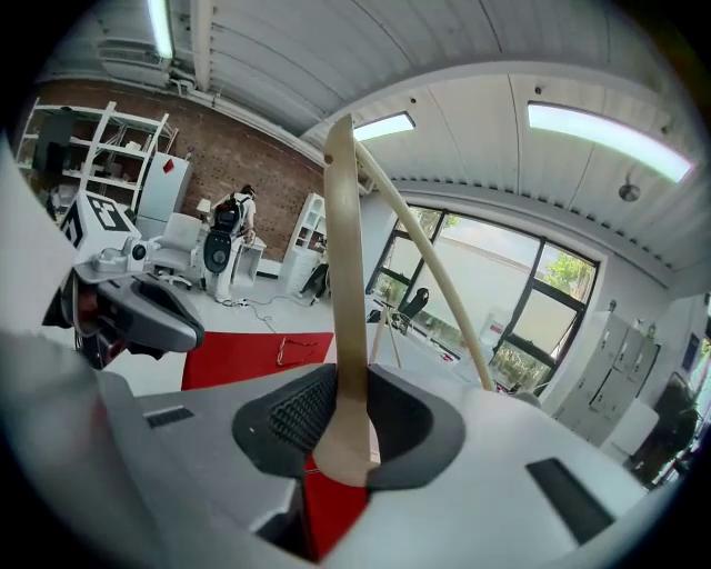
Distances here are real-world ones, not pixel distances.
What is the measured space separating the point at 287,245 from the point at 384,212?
222.7 centimetres

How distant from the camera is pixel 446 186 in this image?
2439mm

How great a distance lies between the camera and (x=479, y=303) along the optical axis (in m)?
2.250

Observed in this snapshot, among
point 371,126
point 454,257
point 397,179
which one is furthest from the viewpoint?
point 397,179

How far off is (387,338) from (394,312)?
150.6cm

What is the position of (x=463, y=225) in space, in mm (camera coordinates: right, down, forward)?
(1943, -1002, 2565)

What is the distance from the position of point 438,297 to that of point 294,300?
2560 mm

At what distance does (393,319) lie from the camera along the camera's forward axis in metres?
1.879

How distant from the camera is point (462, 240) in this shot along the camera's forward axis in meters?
2.554

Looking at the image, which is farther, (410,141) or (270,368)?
(410,141)

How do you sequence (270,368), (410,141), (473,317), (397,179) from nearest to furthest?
(270,368) < (410,141) < (473,317) < (397,179)

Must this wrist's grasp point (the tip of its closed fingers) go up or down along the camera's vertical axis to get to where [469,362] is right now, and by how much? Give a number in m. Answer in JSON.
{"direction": "down", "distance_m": 0.969}

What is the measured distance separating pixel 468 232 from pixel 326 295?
10.434 feet

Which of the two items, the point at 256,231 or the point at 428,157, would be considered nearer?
the point at 428,157

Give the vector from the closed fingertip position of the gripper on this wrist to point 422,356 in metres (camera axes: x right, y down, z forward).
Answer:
(0.214, 0.169, 0.350)

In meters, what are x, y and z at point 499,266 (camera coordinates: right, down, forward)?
(2.238, -0.241, 2.095)

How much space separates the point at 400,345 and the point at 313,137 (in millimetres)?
3664

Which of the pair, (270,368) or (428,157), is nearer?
(270,368)

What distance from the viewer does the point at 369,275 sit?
3.639 meters

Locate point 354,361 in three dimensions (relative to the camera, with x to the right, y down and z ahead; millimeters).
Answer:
(1, 50, 100)

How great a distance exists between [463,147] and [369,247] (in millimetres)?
2486

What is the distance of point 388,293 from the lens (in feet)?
11.488

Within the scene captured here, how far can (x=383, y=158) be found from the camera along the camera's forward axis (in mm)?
2596

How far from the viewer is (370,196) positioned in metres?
3.809

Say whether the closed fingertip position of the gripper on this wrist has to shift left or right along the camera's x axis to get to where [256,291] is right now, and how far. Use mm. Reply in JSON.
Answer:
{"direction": "left", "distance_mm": 1617}

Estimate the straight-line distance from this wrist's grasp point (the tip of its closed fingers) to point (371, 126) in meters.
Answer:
2.233

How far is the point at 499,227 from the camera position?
83.28 inches
